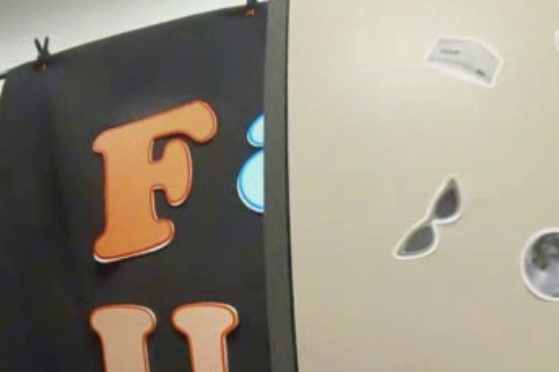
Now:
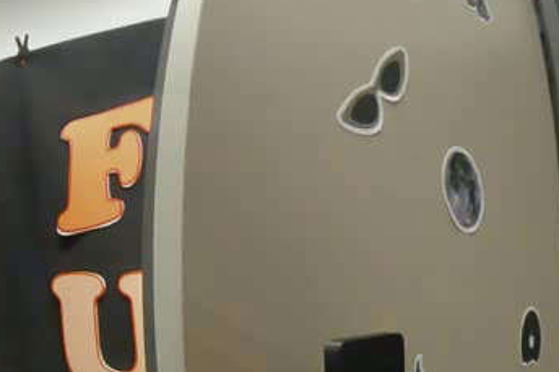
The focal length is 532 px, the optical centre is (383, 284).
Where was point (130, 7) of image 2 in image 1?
[153, 7]
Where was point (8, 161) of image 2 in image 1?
[33, 179]
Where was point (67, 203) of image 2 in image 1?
[105, 226]
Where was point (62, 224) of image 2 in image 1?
[100, 250]
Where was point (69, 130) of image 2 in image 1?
[102, 142]
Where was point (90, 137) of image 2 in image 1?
[128, 148]
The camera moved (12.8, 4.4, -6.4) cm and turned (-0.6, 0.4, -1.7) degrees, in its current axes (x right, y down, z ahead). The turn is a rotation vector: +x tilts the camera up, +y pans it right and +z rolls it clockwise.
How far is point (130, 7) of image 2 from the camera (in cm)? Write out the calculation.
Match in image 1: (153, 7)
Lens distortion: too large to triangulate
Depth ≈ 103.0 cm
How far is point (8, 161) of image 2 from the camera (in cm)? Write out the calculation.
Match in image 1: (33, 179)
Lens distortion: too large to triangulate
Depth ≈ 93.7 cm
